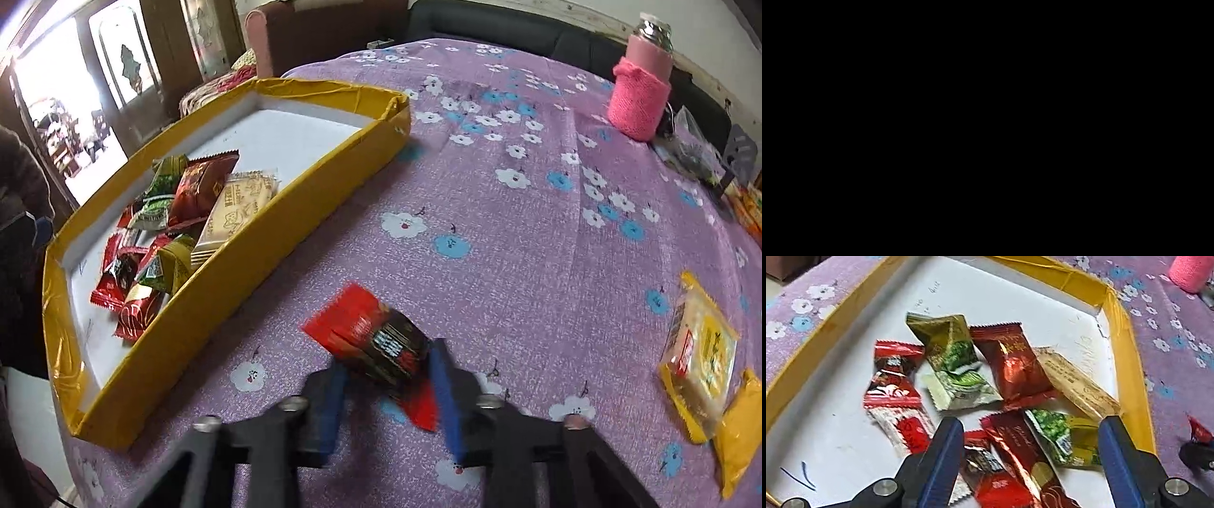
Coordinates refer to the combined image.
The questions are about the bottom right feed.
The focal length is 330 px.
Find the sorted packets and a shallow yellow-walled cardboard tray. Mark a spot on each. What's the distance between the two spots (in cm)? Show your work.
Sorted packets: at (1011, 365), depth ~ 23.1 cm
Shallow yellow-walled cardboard tray: at (1134, 363), depth ~ 27.3 cm
Offset across the image ~ 10.3 cm
Depth offset = 27.3 - 23.1 = 4.2 cm
Straight-line distance = sqrt(offset across the image**2 + depth offset**2) = sqrt(10.3**2 + 4.2**2) = 11.1 cm
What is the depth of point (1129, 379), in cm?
27.4
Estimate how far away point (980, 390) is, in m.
0.221
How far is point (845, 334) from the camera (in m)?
0.207
